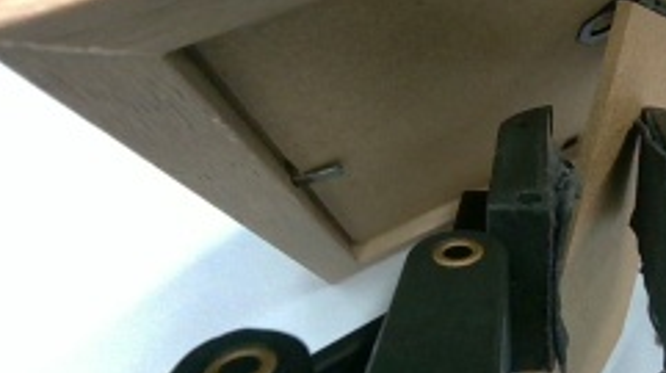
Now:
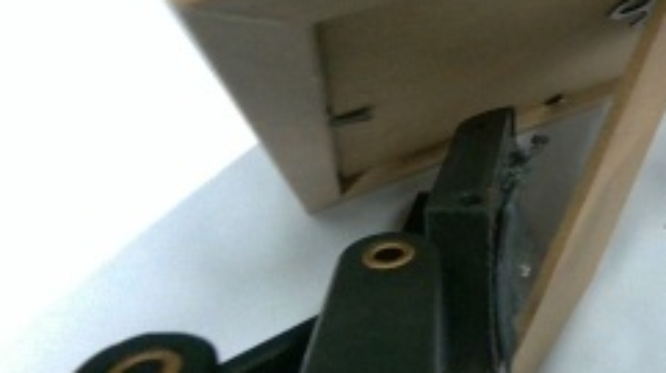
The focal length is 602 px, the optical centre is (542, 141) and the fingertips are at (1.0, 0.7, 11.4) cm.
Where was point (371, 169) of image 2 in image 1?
[383, 231]
